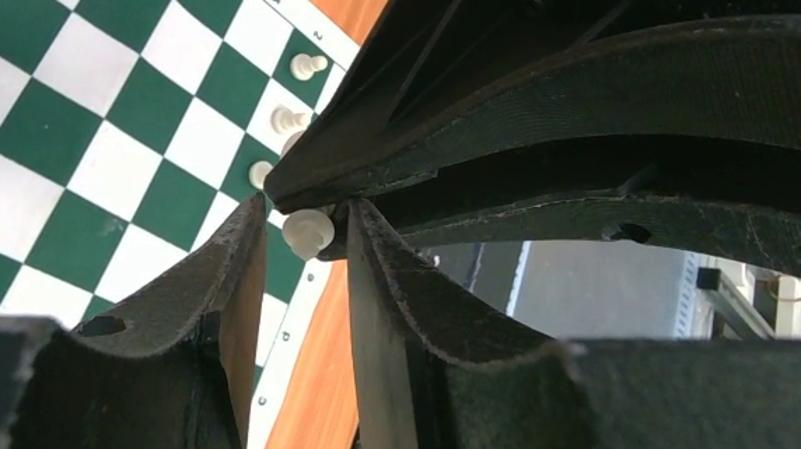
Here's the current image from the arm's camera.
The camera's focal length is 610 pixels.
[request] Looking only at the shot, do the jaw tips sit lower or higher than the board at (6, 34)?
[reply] Lower
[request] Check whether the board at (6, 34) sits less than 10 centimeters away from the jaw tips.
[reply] No
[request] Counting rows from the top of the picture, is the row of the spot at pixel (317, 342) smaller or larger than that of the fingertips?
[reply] Larger
